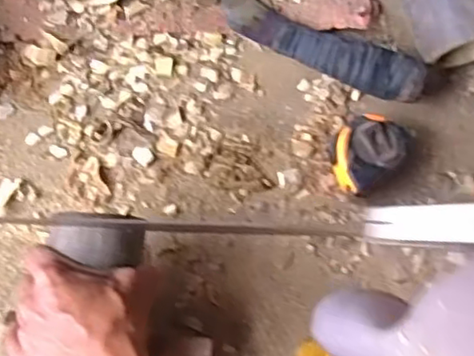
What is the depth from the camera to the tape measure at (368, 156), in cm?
55.8
